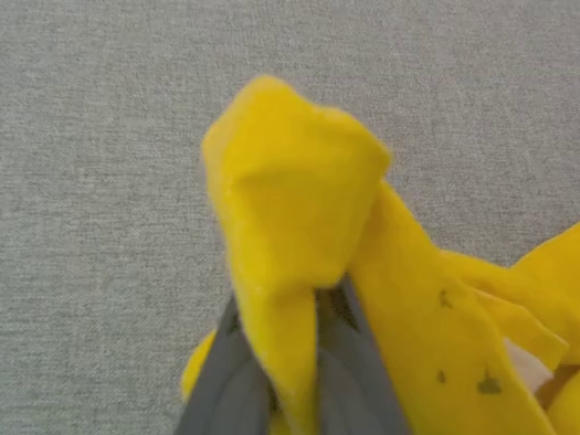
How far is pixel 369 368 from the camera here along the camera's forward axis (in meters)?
0.072

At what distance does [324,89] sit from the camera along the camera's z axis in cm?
20.9

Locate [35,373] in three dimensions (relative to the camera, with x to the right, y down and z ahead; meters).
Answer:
(-0.069, 0.042, 0.155)

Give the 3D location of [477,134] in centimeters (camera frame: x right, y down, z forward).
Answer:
(7.3, -3.2, 21.0)

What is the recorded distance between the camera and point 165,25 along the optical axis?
0.703ft

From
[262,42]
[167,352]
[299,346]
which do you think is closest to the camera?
[299,346]

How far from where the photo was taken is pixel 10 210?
0.564 ft

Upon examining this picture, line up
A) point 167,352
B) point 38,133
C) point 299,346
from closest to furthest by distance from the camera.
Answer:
point 299,346 → point 167,352 → point 38,133

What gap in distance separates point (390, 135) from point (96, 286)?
11.3cm

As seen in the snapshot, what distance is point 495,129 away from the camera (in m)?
0.212

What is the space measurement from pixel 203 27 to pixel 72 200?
89mm

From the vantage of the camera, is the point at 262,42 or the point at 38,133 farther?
the point at 262,42

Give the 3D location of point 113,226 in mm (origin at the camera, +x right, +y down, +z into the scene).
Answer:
(-55, 3, 173)

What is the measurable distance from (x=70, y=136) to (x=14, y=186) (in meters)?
0.024

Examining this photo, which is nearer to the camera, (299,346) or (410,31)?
(299,346)

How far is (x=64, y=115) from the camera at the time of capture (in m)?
0.189

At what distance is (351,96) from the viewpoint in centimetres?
20.9

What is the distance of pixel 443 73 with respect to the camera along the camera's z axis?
0.730ft

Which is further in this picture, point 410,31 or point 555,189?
point 410,31

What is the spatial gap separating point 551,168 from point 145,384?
0.535 ft

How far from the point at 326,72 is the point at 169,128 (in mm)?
66

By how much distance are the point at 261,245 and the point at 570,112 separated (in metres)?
0.199

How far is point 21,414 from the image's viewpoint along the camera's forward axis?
151 mm
